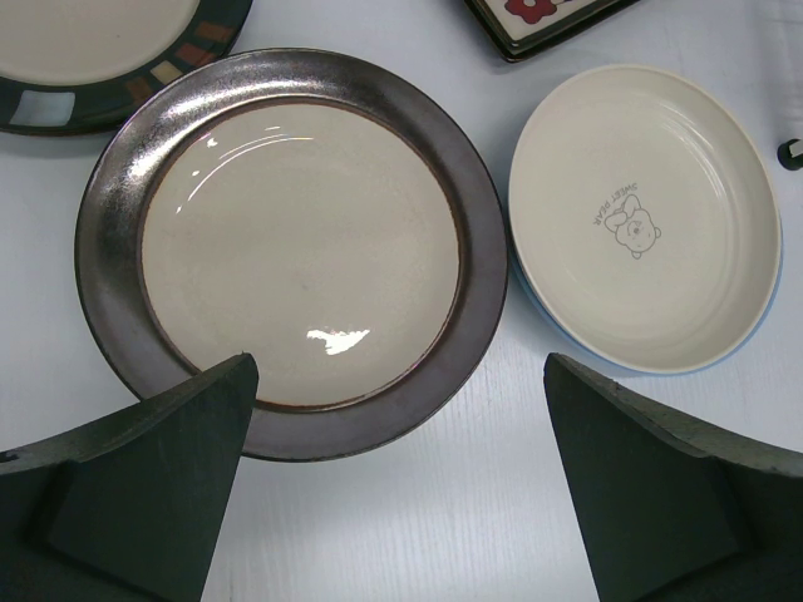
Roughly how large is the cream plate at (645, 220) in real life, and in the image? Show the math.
True span: about 19.7 cm
Edge pixels: (598, 69), (690, 370)
Span in the image = sqrt((690 - 598)^2 + (370 - 69)^2) = 315 px
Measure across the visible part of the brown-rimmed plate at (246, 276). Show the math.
True span: about 22.2 cm
Edge pixels: (105, 151), (483, 351)
Span in the image = sqrt((483 - 105)^2 + (351 - 151)^2) = 428 px
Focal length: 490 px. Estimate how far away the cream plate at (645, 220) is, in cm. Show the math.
Depth = focal length * true span / span in the image = 490 * 19.7 / 315 = 30.6 cm
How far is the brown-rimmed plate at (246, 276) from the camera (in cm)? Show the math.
Depth = focal length * true span / span in the image = 490 * 22.2 / 428 = 25.4 cm
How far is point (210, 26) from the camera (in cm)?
28.0
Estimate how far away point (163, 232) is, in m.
0.262
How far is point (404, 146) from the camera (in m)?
0.290
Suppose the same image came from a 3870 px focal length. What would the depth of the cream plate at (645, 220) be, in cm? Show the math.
Depth = focal length * true span / span in the image = 3870 * 19.7 / 315 = 242.0 cm
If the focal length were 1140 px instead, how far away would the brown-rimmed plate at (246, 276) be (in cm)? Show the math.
Depth = focal length * true span / span in the image = 1140 * 22.2 / 428 = 59.1 cm
